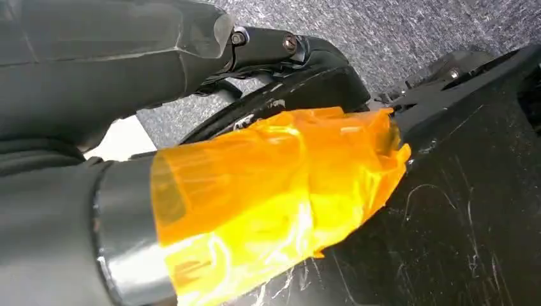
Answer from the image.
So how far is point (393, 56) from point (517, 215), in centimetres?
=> 12.8 cm
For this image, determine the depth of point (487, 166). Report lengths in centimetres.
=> 4.4 cm
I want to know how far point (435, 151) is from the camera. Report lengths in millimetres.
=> 41 mm
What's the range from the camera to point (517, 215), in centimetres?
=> 4.3 cm
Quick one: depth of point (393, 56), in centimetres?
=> 15.0 cm
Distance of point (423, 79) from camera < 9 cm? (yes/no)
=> no
